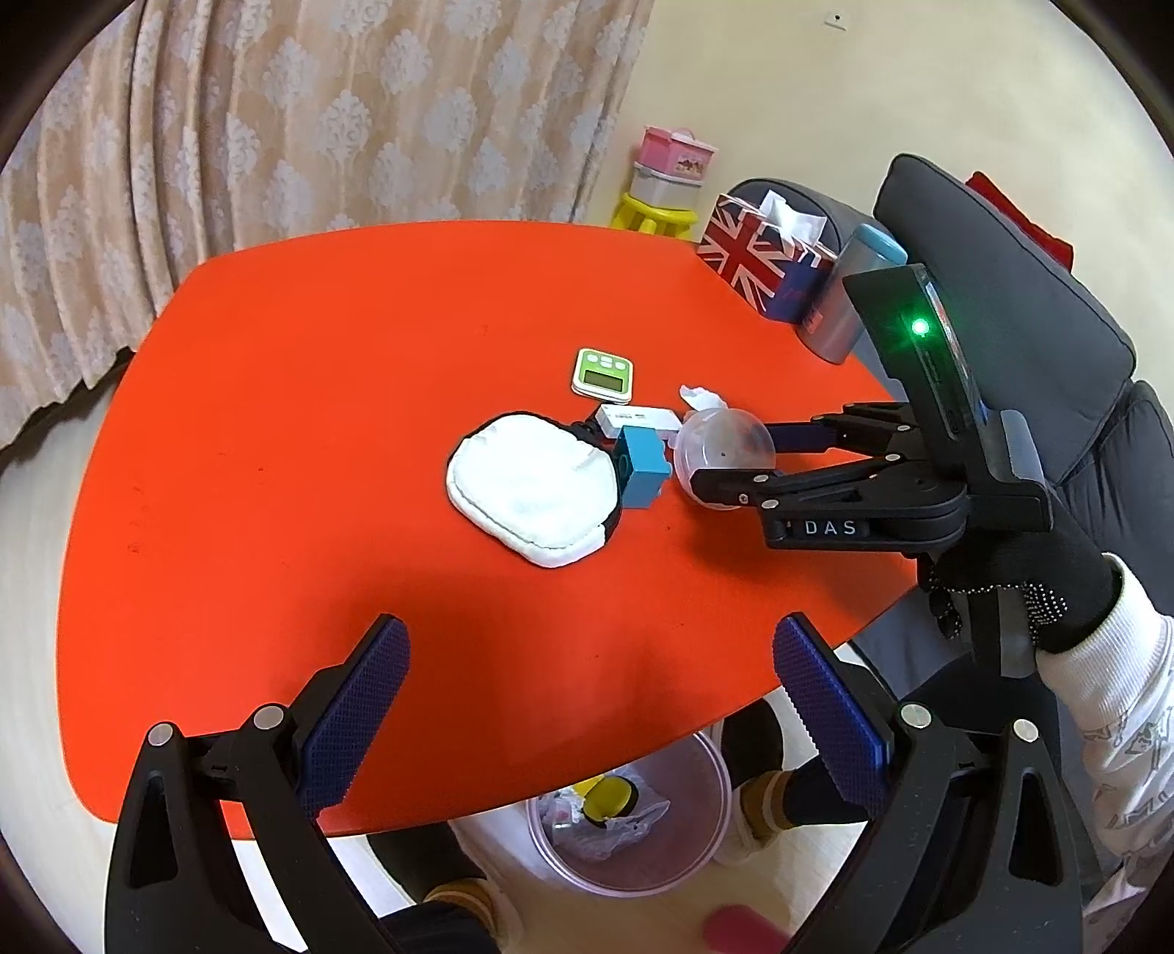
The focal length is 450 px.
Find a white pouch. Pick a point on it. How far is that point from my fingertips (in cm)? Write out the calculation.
Where the fingertips would meet: at (592, 614), depth: about 13.1 cm
White pouch: at (536, 481), depth: about 21.6 cm
Forward = object depth - fingertip depth = 21.6 - 13.1 = 8.5 cm
Right of the fingertips: about -2.7 cm
Down from the fingertips: about -4.2 cm
Straight-line distance = sqrt(forward^2 + right^2 + down^2) = sqrt(8.5^2 + (-2.7)^2 + (-4.2)^2) = 9.9 cm
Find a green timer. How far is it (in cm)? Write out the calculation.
Position in the image: (601, 376)
Edges: (574, 369), (631, 383)
Span in the image = sqrt((631 - 574)^2 + (383 - 369)^2) = 59 px
Real span: about 4.0 cm
Distance = focal length * real span / span in the image = 450 * 4.0 / 59 = 30.5 cm
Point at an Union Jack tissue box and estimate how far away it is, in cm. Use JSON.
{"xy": [780, 273], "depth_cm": 41.7}
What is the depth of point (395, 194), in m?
0.88
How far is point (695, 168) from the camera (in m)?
1.22
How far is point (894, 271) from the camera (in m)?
0.11
